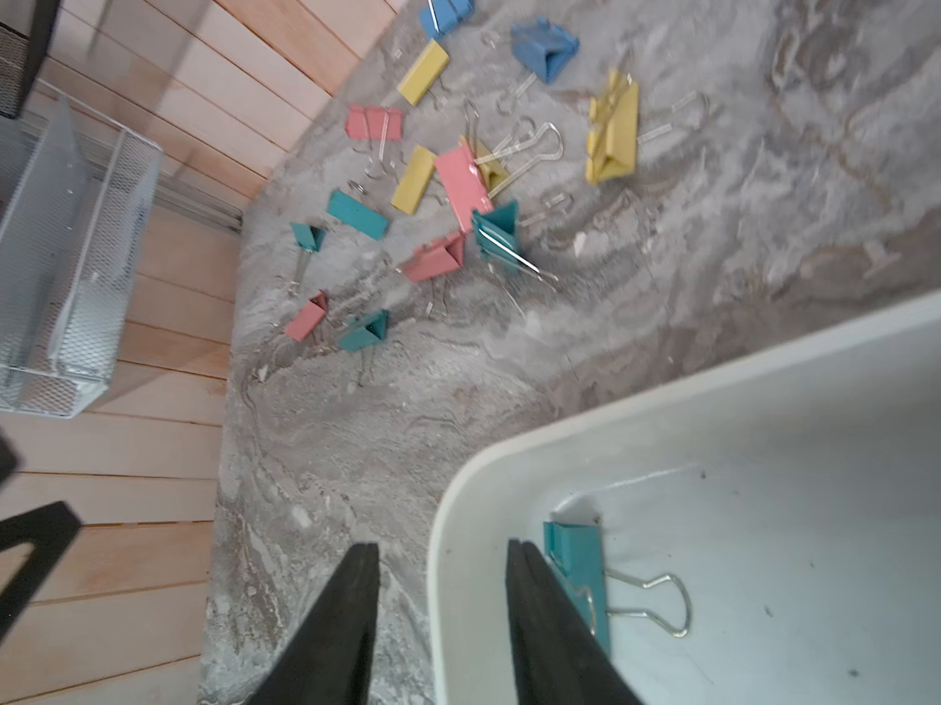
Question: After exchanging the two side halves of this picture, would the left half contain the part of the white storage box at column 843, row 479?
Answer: yes

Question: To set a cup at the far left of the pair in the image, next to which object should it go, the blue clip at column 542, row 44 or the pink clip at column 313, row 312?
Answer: the pink clip

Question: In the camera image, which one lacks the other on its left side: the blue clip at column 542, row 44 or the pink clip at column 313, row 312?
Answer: the pink clip

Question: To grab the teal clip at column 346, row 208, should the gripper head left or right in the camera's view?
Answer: left

